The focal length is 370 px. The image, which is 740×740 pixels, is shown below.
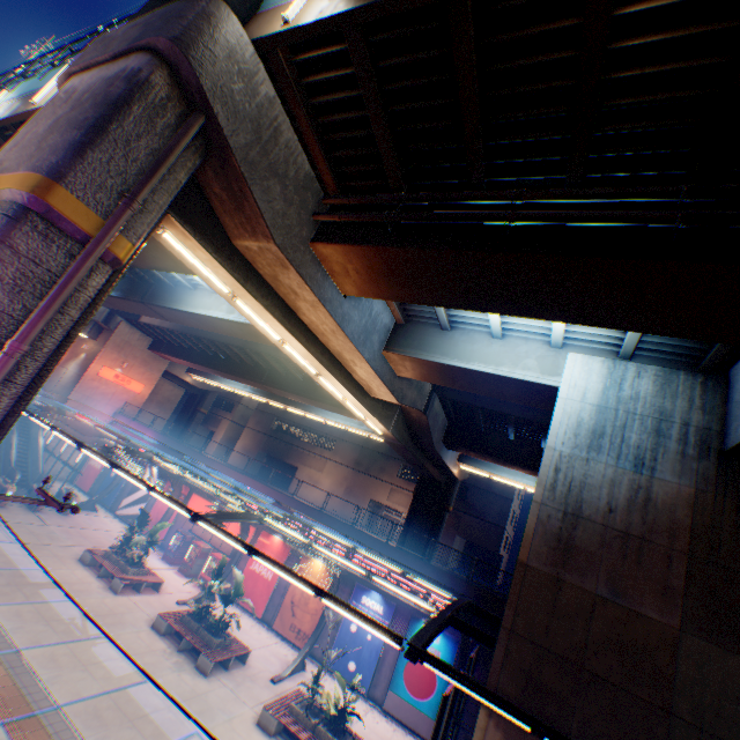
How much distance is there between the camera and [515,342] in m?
11.8

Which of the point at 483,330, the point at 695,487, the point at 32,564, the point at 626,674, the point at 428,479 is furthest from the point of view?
the point at 428,479

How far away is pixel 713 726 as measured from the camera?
693 cm

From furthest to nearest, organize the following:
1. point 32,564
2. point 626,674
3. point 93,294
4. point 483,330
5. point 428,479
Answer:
1. point 428,479
2. point 32,564
3. point 483,330
4. point 626,674
5. point 93,294

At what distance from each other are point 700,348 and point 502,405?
32.9 feet

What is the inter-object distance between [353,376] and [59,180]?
10760 millimetres

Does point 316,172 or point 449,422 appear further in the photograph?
point 449,422

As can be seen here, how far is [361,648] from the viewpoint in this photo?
1980cm

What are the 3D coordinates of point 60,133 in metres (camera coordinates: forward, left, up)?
(5.59, 4.67, 3.57)

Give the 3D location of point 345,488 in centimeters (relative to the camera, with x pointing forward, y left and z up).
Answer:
(4628, 311, -1482)

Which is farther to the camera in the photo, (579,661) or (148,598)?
(148,598)

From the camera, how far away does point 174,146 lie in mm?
6176

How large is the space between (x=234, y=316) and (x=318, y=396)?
11.3m

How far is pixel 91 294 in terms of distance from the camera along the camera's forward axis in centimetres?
591

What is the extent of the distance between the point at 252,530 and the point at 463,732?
15.7 metres

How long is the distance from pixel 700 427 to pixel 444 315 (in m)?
7.15

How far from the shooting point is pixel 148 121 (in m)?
5.98

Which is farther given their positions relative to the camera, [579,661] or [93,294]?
[579,661]

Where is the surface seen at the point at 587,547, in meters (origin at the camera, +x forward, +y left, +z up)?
(8.80, -5.18, -4.22)

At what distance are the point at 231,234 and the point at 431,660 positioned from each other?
33.1ft

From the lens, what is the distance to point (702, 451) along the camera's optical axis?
884 centimetres

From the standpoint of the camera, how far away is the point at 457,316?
41.1 ft

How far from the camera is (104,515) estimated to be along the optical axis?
29.2m
